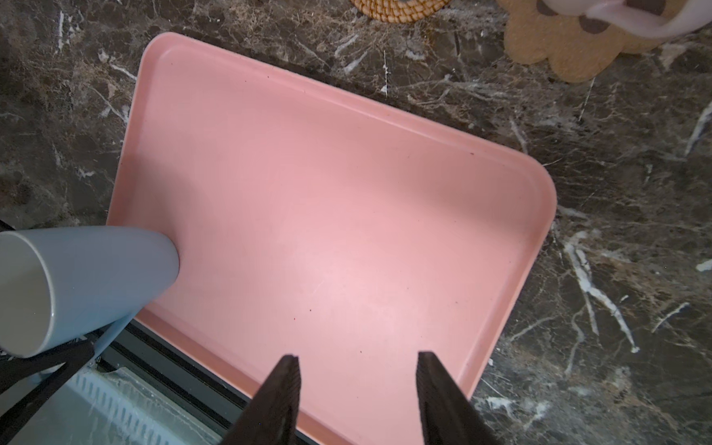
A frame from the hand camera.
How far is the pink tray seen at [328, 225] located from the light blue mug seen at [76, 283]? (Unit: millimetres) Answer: Around 181 mm.
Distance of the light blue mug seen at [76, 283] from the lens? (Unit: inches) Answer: It's 7.6 in away.
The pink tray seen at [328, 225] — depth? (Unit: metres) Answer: Its depth is about 0.236 m.
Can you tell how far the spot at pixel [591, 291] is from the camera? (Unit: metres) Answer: Looks like 0.191 m.
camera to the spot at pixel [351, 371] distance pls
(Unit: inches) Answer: Maybe 9.5 in.
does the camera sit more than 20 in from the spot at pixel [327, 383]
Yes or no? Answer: no
